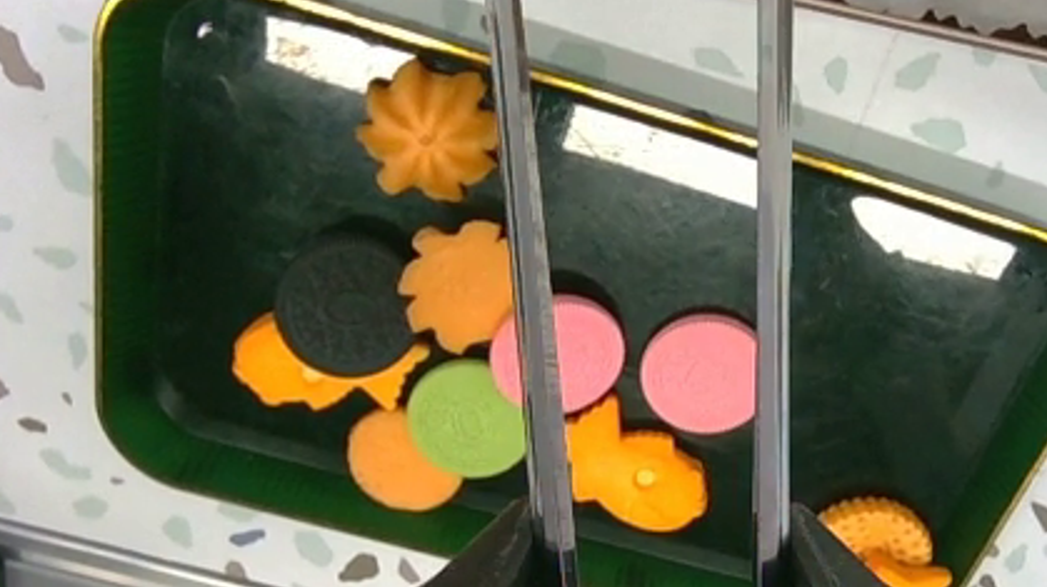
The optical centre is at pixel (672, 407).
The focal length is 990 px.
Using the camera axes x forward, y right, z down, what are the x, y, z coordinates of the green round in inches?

(13.4, -2.8, 0.3)

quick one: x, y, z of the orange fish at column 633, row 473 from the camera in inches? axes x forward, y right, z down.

(13.6, -0.5, 0.9)

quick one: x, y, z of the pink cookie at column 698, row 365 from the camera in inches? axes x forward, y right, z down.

(13.0, 0.3, -0.6)

